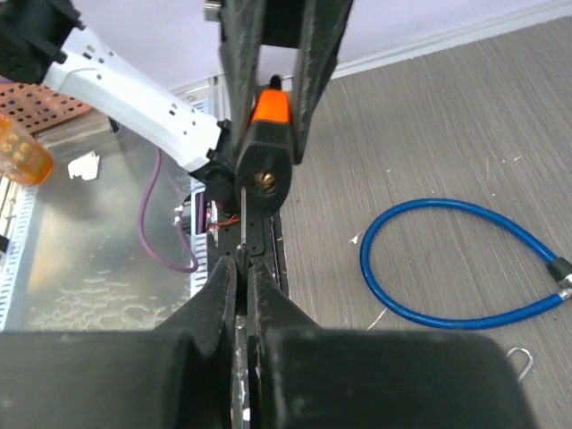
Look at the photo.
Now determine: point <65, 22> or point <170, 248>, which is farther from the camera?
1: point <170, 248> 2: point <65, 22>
1: point <170, 248>
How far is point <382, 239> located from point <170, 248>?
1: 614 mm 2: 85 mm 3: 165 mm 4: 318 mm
4: 318 mm
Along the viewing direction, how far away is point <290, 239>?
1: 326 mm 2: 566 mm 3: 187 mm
2: 566 mm
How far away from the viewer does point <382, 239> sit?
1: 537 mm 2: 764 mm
1: 537 mm
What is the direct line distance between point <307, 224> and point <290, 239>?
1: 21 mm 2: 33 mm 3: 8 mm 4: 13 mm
2: 33 mm
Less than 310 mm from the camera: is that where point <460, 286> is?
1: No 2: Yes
1: No
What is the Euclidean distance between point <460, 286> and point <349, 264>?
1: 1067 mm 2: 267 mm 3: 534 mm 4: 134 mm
4: 134 mm
